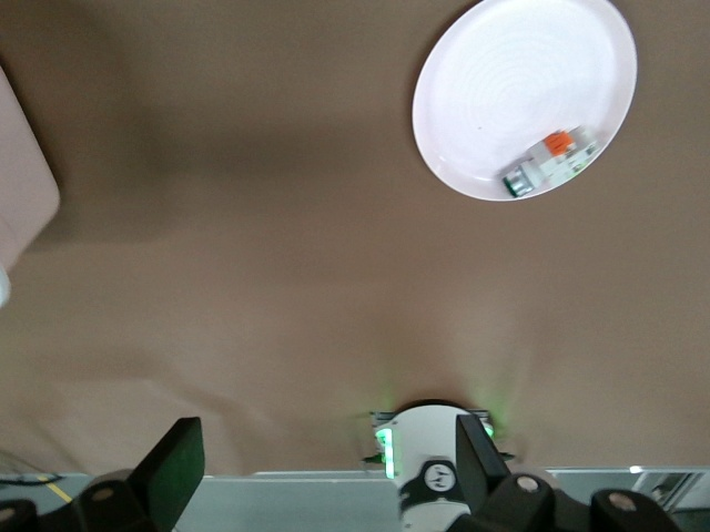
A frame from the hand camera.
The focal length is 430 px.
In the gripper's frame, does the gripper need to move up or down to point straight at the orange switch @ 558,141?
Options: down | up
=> up
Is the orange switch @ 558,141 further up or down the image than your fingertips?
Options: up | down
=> up
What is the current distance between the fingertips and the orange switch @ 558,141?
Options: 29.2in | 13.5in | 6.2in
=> 13.5in
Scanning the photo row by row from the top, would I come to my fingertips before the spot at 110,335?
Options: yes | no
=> no
